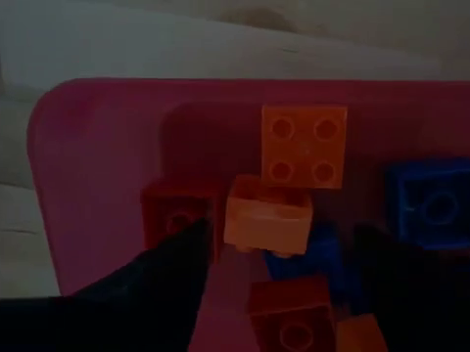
Question: lateral delta fingertips to the small orange block at column 269, row 217
Report lengths in inches. Answer in a sentence.
Answer: I need to move sideways to line up with the small orange block at column 269, row 217, and the move is 0.2 inches left.

Question: How far forward along the gripper's pointing direction does the small orange block at column 269, row 217 sit relative to the gripper's fingertips, in inches? Answer in a sentence.
Answer: The gripper's remaining advance to be level with the small orange block at column 269, row 217 is 0.3 inches.

